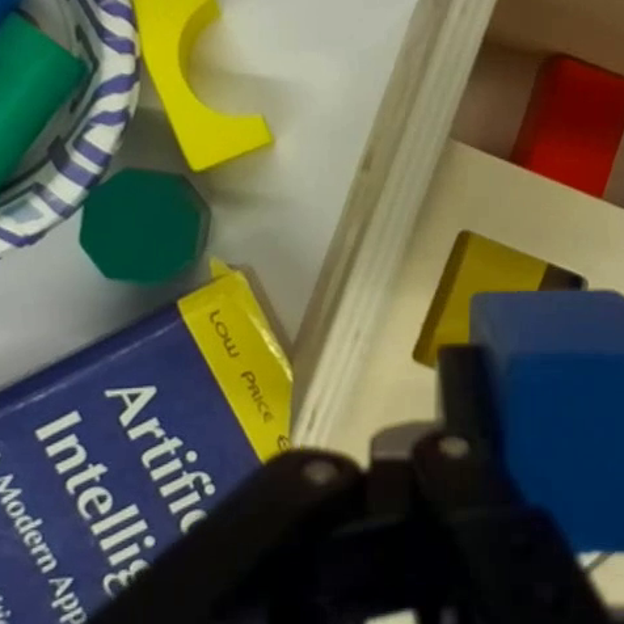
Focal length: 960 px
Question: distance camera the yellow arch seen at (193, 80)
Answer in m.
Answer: 0.340 metres or so.

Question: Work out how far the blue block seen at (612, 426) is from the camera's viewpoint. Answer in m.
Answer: The depth is 0.135 metres.

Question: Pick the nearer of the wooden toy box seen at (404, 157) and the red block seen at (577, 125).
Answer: The wooden toy box, it seems.

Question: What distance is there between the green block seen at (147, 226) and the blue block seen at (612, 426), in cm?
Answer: Looks like 20.8 centimetres.

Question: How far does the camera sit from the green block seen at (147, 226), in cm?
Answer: Estimated at 30.6 centimetres.

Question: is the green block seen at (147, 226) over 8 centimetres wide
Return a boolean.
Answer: False

